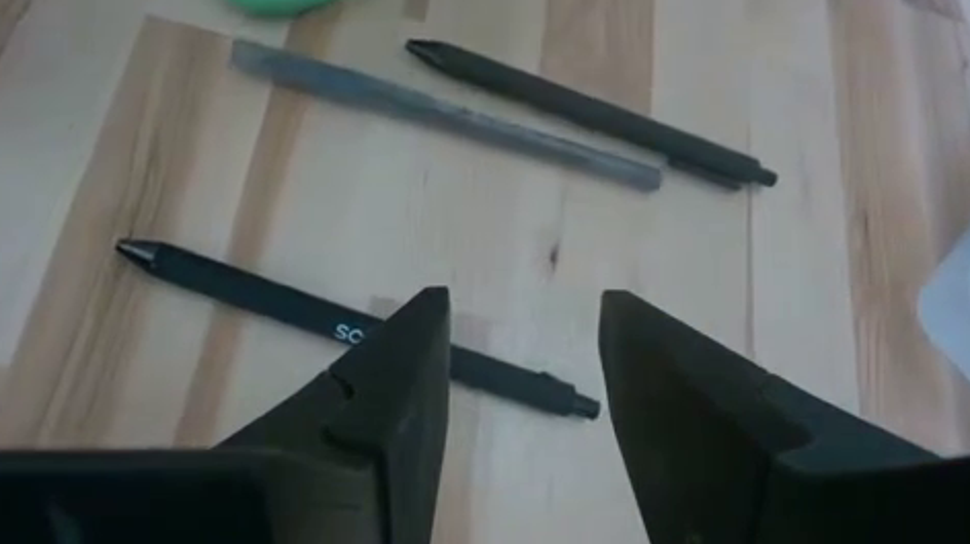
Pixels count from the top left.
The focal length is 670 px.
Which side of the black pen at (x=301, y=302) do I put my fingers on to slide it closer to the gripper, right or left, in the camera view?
left
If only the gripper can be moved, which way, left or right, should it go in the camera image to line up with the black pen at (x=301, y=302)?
left
